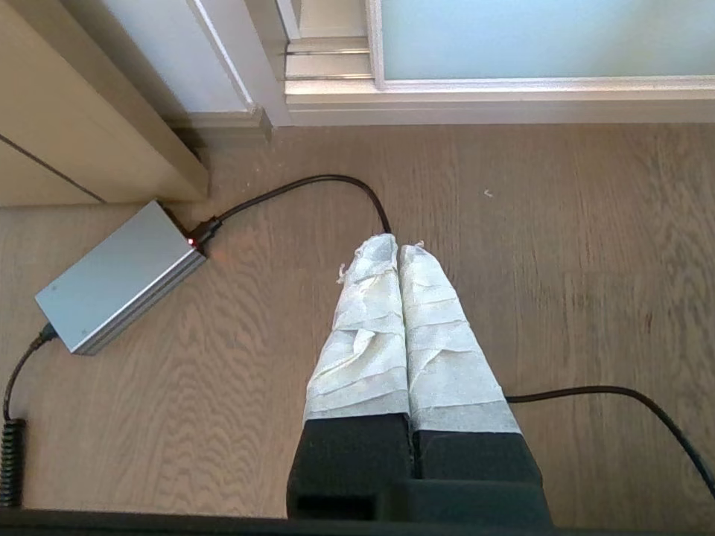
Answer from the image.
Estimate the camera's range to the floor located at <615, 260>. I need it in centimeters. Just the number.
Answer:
68.7
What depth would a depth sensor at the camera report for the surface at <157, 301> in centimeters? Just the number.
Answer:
71.0
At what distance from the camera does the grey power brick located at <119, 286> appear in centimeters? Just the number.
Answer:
66.1
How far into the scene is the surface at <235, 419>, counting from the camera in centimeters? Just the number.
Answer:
66.4
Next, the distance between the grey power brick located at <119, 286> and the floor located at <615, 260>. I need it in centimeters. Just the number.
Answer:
69.0
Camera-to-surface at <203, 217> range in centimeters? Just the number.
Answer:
73.9
